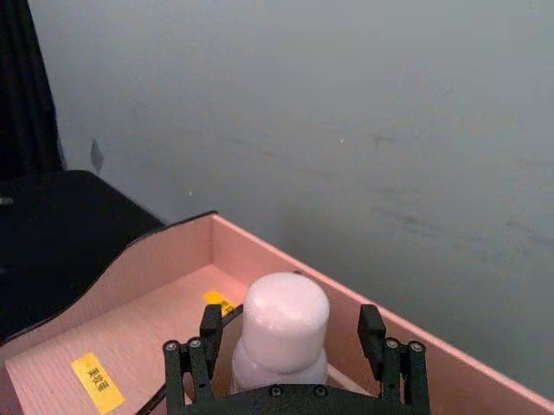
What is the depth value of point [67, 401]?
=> about 0.207 metres
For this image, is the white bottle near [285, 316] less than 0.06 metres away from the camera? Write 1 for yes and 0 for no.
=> 0
